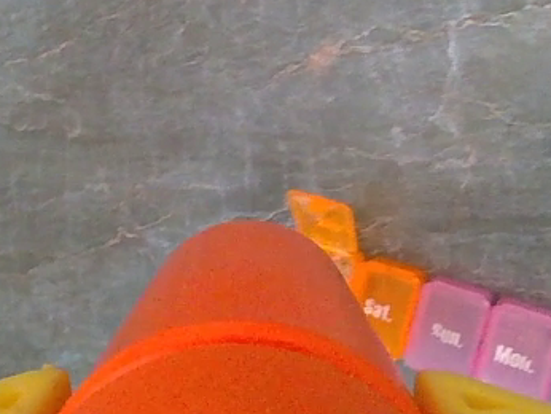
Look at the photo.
does pixel (534,408) exceed 4 cm in distance from the camera
Reply YES or NO. YES
What depth would a depth sensor at the camera report for pixel (249,398)? Round it. 6 cm
How far is pixel (249,398) to pixel (53,351)? Round it. 36 cm
Estimate the distance between the camera and pixel (53,351). Round it. 39 cm
Depth estimate for pixel (398,325), please. Round it. 27 cm
Looking at this photo, is pixel (40,223) farther from the camera than pixel (392,382)? Reply YES or NO. YES
How far apart are pixel (534,408) and pixel (5,195) in real space, point to point? Round it. 37 cm
Compute the depth of pixel (5,195) in camera coordinates. Round it. 39 cm
